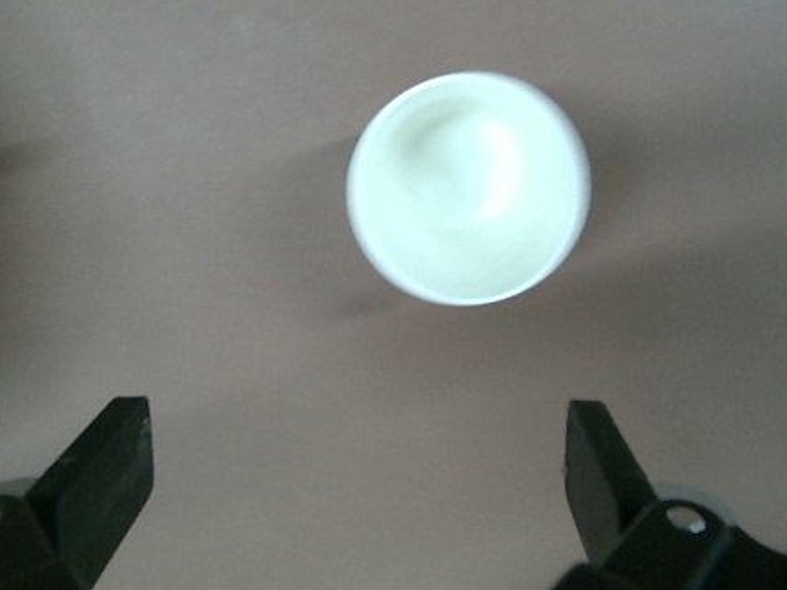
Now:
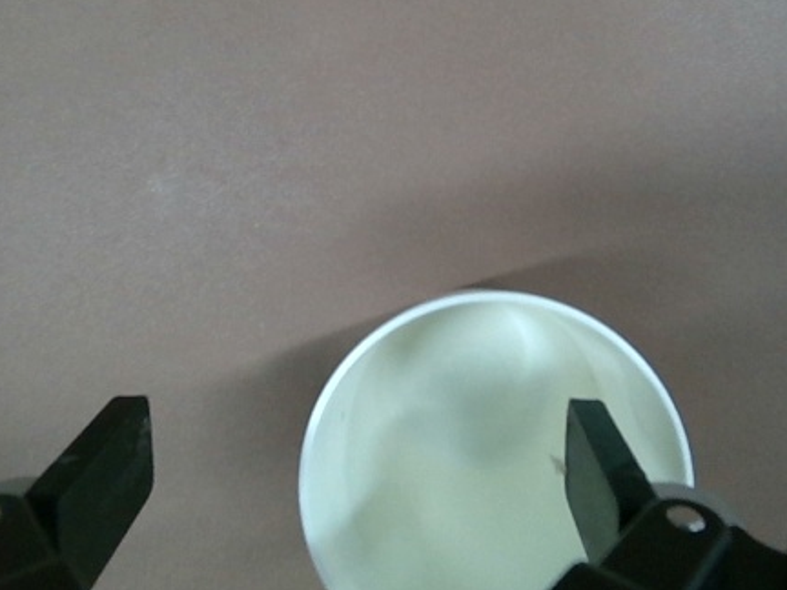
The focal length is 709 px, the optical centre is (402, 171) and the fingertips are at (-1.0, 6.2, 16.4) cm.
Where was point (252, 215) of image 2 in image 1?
[308, 48]
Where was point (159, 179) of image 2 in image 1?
[241, 18]
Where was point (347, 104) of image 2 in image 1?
out of view
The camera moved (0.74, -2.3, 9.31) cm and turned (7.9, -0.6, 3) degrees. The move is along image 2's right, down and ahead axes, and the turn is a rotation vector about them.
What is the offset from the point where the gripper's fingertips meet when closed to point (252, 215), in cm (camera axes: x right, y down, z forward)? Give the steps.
Match in image 1: (308, 48)
Lens distortion: small
Corrected for the turn = (308, 48) rotated by (-7.9, 0.6, -3) degrees = (313, 152)
Parallax in y = 152 − 215 = -63 px
Pixels from centre = 152 − 171 = -19 px
Depth = (focal length × move down − pixels from centre × move ahead) / parallax = (709 × (-2.3) − (-19) × 9.31) / (-63) = (-1630.7 − (-176.89)) / (-63) = -1453.81 / (-63) = 23.1 cm
Right of the camera = (x − centre x) × depth / focal length = (252 − 402) × 23.1 / 709 = -4.9 cm
Down from the camera = (y − centre y) × depth / focal length = (215 − 171) × 23.1 / 709 = 1.4 cm
From the fingertips = (right, down, depth) − fingertips = (-4.9, 1.4, 23.1) − (-1.0, 6.2, 16.4) = (-3.9, -4.8, 6.7) cm
Between the fingers? no
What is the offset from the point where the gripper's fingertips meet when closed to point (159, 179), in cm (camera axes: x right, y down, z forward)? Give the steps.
Match in image 1: (241, 18)
Lens distortion: small
Corrected for the turn = (241, 18) rotated by (-7.9, 0.6, -3) degrees = (247, 126)
Parallax in x = 247 − 159 = 88 px
Pixels from centre = 247 − 402 = -155 px
Depth = (focal length × move right − pixels from centre × move ahead) / parallax = (709 × 0.74 − (-155) × 9.31) / 88 = (524.66 − (-1443.05)) / 88 = 1967.71 / 88 = 22.4 cm
Right of the camera = (x − centre x) × depth / focal length = (159 − 402) × 22.4 / 709 = -7.7 cm
Down from the camera = (y − centre y) × depth / focal length = (179 − 171) × 22.4 / 709 = 0.3 cm
From the fingertips = (right, down, depth) − fingertips = (-7.7, 0.3, 22.4) − (-1.0, 6.2, 16.4) = (-6.7, -5.9, 6.0) cm
Between the fingers? no
